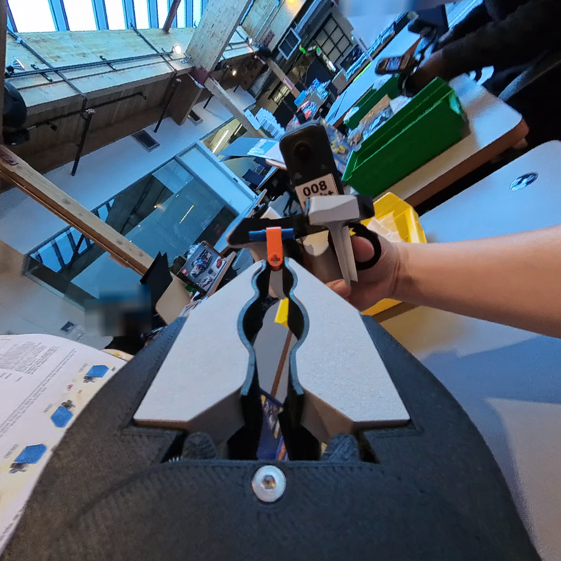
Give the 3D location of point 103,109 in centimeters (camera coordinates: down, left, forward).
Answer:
(-290.9, 299.4, 482.4)

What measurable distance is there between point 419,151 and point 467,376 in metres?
0.58

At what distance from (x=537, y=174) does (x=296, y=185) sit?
1.408ft

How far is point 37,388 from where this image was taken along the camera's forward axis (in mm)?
423

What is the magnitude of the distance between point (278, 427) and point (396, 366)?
429mm

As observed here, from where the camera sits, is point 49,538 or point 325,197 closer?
point 49,538

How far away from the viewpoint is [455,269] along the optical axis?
245 mm

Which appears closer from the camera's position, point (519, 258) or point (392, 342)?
point (392, 342)

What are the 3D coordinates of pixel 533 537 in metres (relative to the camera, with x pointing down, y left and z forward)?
(0.199, -0.196, 0.215)

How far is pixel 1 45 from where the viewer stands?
2.08 metres

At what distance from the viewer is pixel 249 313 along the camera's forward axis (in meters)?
0.10

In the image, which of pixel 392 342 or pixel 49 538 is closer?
pixel 49 538

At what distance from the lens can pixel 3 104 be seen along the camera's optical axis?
2432 mm

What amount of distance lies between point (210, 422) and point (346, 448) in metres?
0.03

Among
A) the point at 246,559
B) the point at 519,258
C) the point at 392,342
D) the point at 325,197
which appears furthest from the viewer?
the point at 519,258

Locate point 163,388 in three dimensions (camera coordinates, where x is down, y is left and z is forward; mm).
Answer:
(27, 30, 71)

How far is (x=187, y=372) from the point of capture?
75 millimetres

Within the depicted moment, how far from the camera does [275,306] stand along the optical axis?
90.3 centimetres

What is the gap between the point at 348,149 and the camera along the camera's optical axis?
4.001 feet

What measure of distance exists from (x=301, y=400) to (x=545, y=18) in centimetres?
101.8

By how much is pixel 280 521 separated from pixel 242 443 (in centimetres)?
39.6

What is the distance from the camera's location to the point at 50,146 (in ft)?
14.22

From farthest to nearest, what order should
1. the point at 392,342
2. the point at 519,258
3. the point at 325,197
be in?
the point at 519,258, the point at 325,197, the point at 392,342
